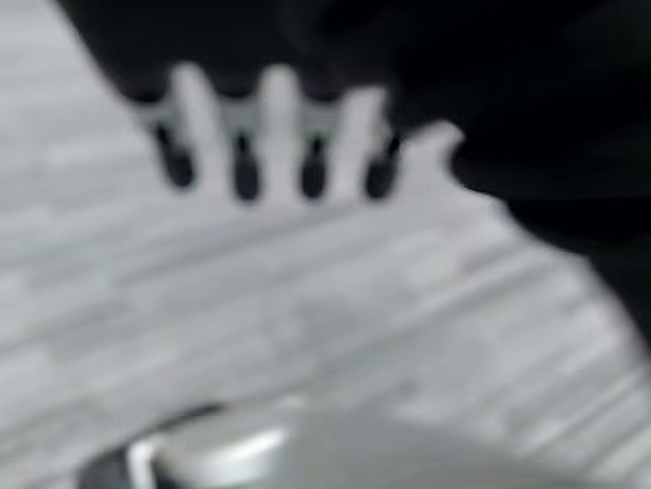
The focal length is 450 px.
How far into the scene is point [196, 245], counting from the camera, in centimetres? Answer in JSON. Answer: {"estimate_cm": 61.7}
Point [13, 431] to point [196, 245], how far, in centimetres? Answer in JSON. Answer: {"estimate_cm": 30.2}
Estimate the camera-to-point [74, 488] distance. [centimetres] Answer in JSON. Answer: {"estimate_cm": 46.7}
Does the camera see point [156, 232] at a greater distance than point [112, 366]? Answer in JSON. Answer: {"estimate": true}
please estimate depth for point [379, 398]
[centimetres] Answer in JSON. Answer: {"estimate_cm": 60.5}
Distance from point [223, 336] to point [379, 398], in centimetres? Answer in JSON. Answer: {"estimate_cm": 22.6}
